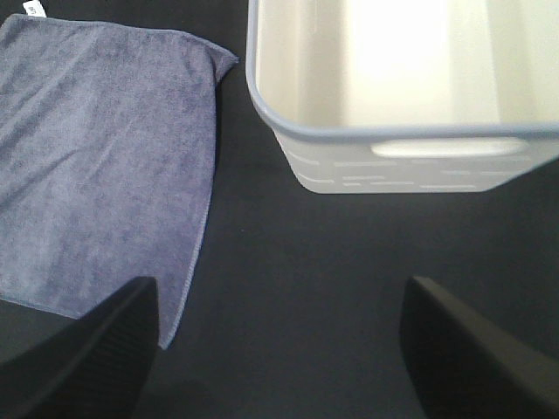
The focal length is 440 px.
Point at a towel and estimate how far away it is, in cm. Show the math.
Pixel: (107, 104)
Edge pixels: (66, 315), (121, 25)
Apparent size = √((121 − 66)² + (315 − 25)²) = 295 px
Physical size ≈ 34.4 cm
Depth = focal length × physical size ÷ apparent size = 440 × 34.4 ÷ 295 = 51.3 cm
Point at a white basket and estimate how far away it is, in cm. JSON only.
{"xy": [396, 95], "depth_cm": 46.8}
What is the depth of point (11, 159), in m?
0.510
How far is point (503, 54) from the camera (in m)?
0.446
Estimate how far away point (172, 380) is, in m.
0.430
